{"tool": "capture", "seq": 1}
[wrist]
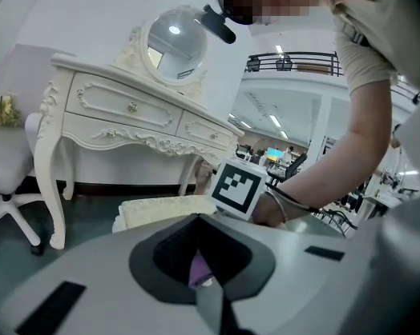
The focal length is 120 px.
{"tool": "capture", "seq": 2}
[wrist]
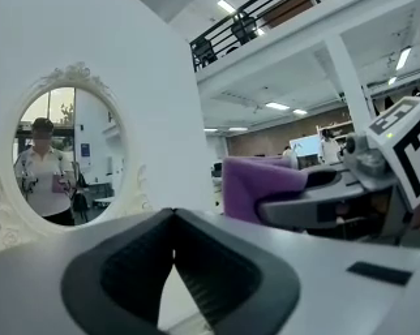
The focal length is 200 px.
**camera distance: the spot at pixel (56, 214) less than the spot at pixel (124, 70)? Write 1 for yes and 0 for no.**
1

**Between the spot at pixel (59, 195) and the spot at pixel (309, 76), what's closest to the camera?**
The spot at pixel (59, 195)

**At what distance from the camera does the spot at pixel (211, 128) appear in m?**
5.368 metres

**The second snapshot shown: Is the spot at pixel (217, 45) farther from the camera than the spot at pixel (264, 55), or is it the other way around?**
The spot at pixel (217, 45)

